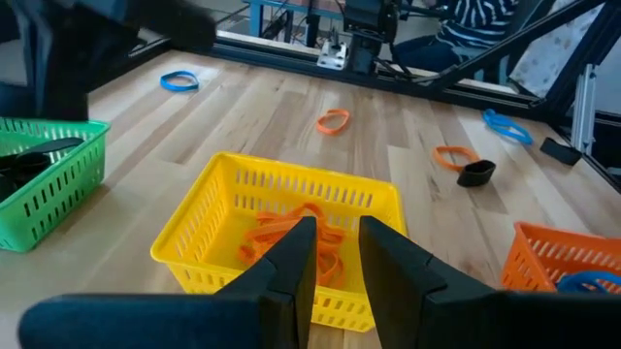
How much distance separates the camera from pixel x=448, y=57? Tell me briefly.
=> 1.680 meters, roughly.
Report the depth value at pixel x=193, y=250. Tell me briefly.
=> Maybe 0.218 meters.
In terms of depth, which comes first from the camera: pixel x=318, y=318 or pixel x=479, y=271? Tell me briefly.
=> Going with pixel x=318, y=318.
